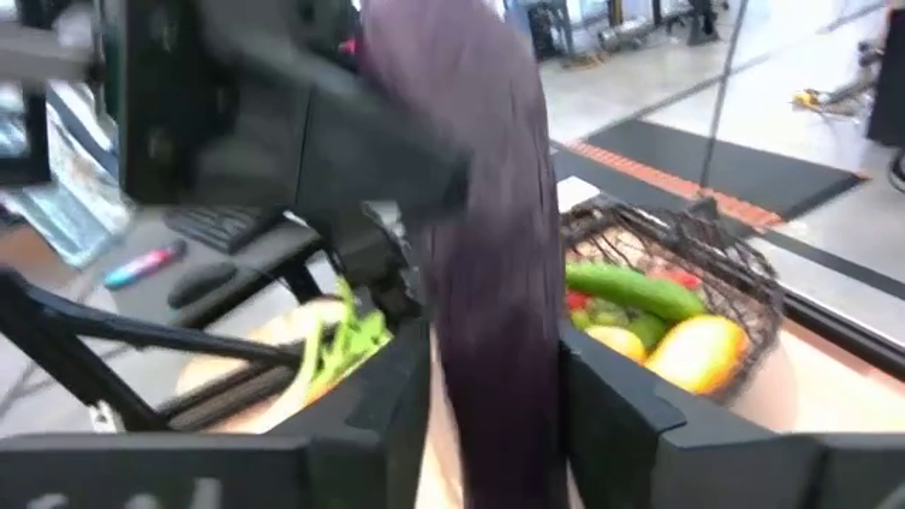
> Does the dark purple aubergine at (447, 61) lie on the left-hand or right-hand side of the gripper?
Left
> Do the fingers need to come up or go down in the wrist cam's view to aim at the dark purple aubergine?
Up
